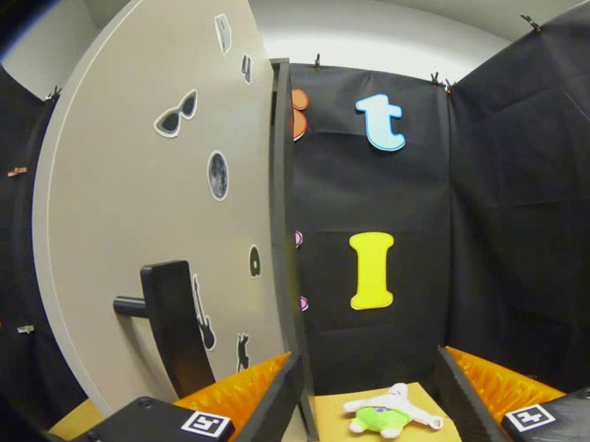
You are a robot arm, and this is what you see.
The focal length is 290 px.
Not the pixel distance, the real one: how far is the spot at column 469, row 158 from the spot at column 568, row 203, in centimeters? 49.5 cm
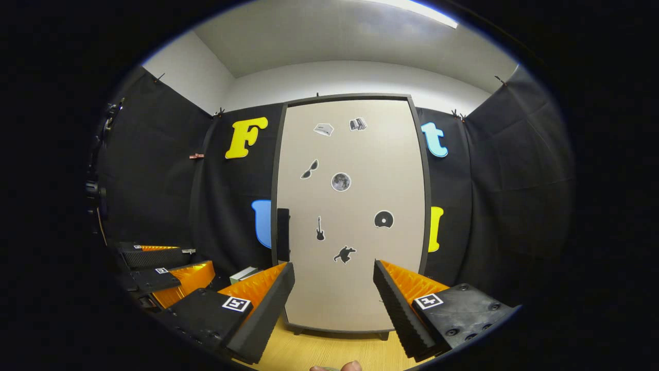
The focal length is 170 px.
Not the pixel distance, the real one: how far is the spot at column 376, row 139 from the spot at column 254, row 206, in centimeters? 85.3 cm
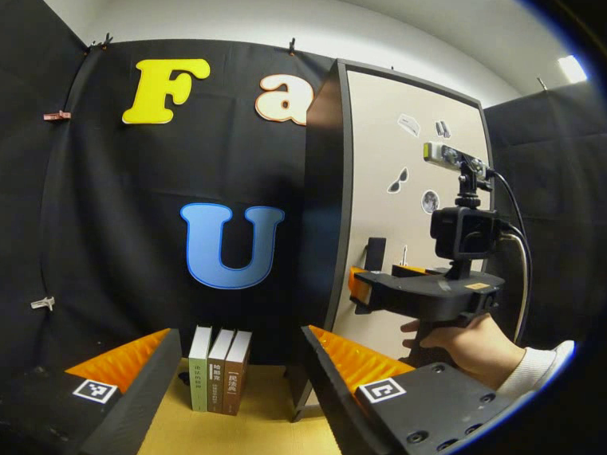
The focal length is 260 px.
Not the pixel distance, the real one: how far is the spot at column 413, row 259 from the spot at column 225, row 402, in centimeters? 57.0 cm
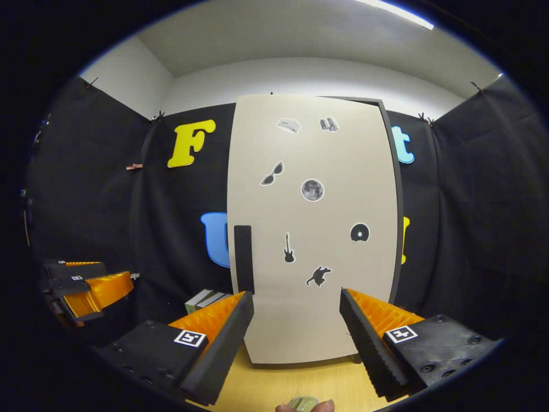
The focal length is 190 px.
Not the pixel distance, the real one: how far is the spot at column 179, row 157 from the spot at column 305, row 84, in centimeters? 89.9 cm
